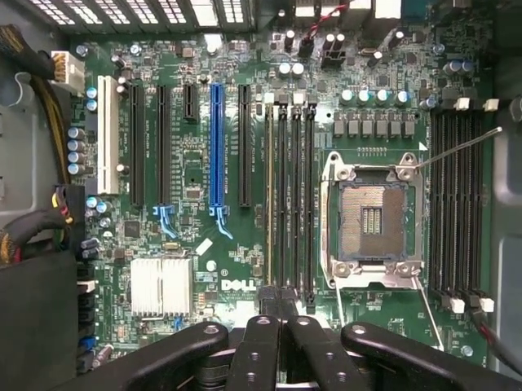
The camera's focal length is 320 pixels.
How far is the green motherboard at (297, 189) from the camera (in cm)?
24.5
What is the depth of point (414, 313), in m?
0.24
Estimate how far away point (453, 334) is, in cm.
24.4
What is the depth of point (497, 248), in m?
0.24
